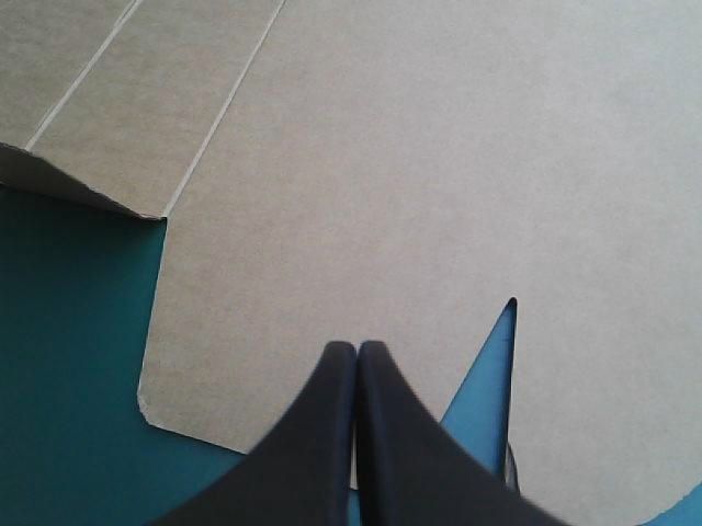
The spot at pixel 656,352 from the spot at pixel 623,113, distance, in inches? Roughly is fine.
Straight line: 5 in.

How far away from the viewer does the spot at pixel 623,113 sit, in inches? Roughly is fine.
Somewhere near 12 in.

Which is the closer of the two, the spot at pixel 281,494 or the spot at pixel 444,151?
The spot at pixel 281,494 is nearer.

how far between the spot at pixel 444,151 and the spot at pixel 380,378
Measure in inches. Roughly is fine.
About 8 in apart.

Would you say the spot at pixel 656,352 or the spot at pixel 582,87 is farther from the camera?
The spot at pixel 582,87 is further away.

Of the spot at pixel 361,264 and the spot at pixel 380,378, which is a longer way from the camera?
The spot at pixel 361,264, it's more distant.

